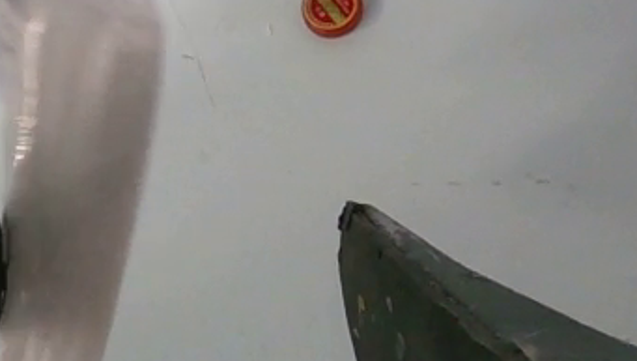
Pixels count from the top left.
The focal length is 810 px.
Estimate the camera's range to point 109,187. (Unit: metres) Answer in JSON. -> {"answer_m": 0.128}
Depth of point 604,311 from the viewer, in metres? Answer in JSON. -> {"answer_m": 0.311}
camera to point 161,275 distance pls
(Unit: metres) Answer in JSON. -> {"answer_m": 0.340}
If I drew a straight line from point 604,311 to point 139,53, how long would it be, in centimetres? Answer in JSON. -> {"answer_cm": 23.8}
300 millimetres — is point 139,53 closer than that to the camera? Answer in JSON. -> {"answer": true}
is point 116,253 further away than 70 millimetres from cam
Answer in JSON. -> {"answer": true}
